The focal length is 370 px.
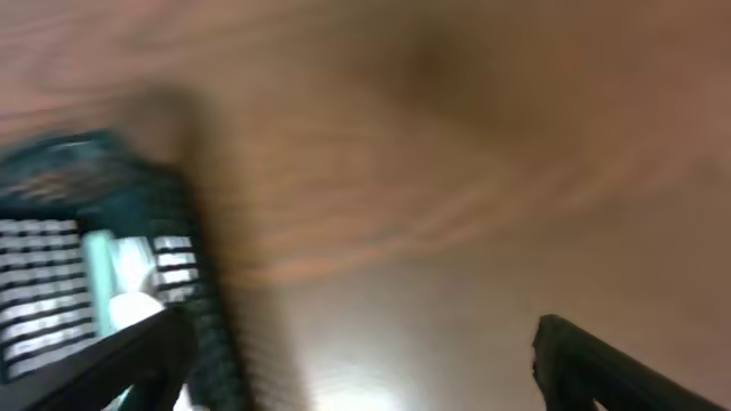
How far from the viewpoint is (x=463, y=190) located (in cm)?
28.4

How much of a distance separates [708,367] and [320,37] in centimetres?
37.5

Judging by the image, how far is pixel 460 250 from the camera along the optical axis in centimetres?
28.0

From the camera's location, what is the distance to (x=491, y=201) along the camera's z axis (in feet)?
0.920

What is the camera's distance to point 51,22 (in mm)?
347

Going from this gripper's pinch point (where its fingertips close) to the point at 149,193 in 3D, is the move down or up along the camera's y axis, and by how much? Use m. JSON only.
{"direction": "up", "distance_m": 0.042}

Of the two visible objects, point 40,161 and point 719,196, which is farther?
point 719,196

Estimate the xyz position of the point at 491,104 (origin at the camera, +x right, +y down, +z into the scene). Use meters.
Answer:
(0.100, -0.077, 0.286)

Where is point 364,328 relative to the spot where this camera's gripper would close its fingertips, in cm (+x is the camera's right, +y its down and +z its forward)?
(0.2, 6.1, 19.1)

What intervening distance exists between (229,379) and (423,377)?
145mm

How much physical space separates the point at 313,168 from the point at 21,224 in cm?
22.0

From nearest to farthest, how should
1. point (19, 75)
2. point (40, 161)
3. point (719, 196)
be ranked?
point (40, 161)
point (719, 196)
point (19, 75)

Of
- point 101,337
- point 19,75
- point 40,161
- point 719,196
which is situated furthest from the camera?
point 19,75

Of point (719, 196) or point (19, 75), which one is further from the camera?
point (19, 75)

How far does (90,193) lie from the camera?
29.1 cm

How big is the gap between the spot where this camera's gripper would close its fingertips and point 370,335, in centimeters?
20.1

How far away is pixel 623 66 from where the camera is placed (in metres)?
0.275

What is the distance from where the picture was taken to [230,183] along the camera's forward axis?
31.0cm

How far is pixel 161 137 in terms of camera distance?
0.323 meters

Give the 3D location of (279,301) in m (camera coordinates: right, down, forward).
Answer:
(-0.066, 0.079, 0.296)

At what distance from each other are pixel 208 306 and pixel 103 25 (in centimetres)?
28.0

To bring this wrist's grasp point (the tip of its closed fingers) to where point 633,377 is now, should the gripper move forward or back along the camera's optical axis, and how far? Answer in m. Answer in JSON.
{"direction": "back", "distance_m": 0.032}

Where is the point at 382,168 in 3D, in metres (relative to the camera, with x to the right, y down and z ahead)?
(0.016, -0.028, 0.294)

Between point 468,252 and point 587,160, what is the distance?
0.365ft

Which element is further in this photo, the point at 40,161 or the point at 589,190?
the point at 589,190

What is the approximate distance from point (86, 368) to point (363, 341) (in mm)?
236

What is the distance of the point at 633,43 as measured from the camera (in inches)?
10.85
